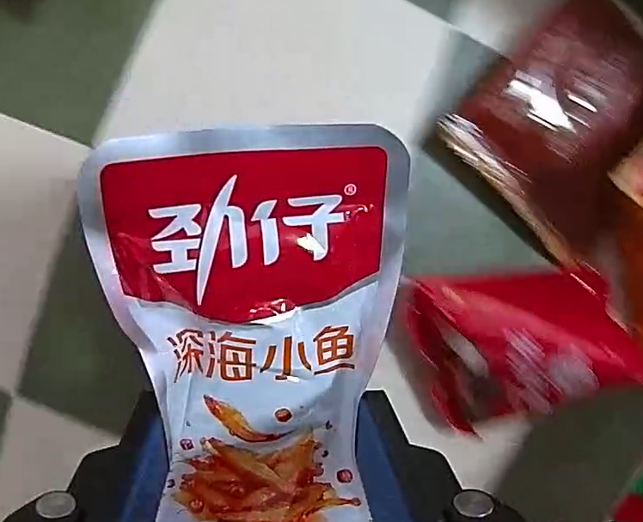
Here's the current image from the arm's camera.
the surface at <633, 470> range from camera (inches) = 7.5
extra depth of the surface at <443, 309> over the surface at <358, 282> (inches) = 1.5
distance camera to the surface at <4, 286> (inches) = 5.1
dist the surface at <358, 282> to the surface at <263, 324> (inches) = 0.9
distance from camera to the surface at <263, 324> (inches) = 4.3
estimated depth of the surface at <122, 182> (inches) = 3.8
